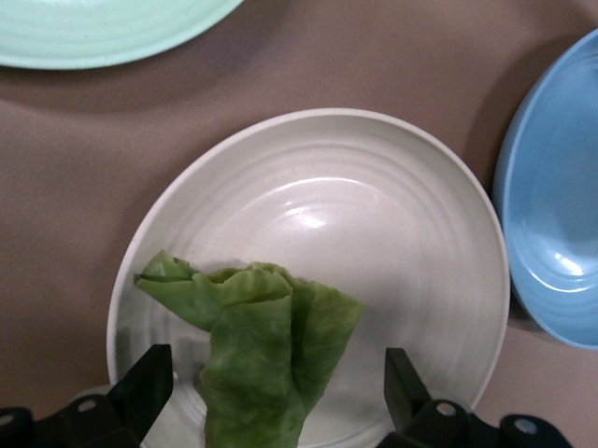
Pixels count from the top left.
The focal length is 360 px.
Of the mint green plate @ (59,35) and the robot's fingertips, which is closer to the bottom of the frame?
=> The robot's fingertips are closer to the bottom edge than the mint green plate @ (59,35).
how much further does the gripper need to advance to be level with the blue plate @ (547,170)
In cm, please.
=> 5.9 cm or so.
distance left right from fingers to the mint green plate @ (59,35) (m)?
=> 0.074 m to the left, roughly.
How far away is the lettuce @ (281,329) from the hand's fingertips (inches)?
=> Looks like 1.2 in.
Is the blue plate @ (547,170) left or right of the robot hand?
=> For the blue plate @ (547,170), it's right.
